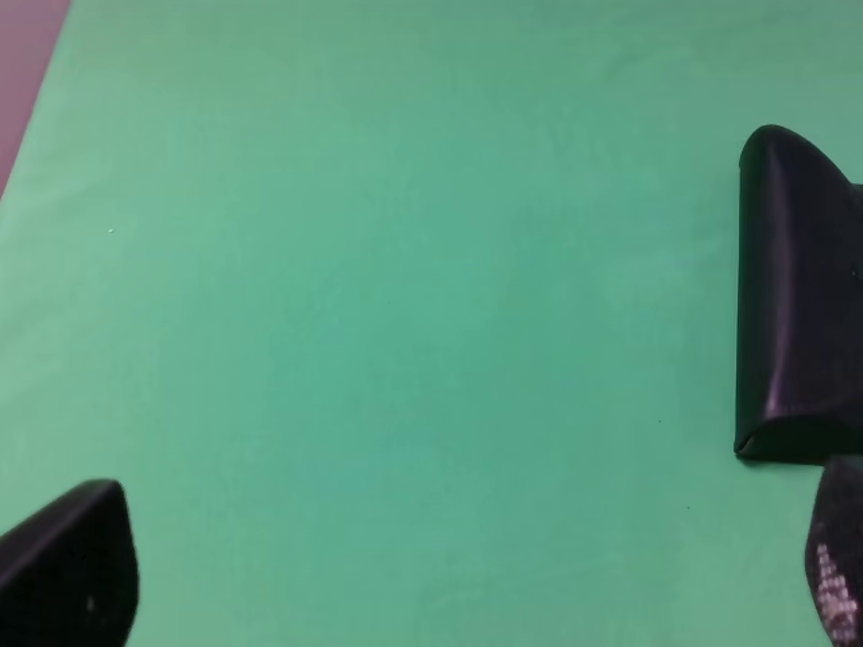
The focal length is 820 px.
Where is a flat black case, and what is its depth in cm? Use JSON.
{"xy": [797, 310], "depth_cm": 34.9}
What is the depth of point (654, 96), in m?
0.48
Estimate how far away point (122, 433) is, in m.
0.37
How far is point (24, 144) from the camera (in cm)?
47.1
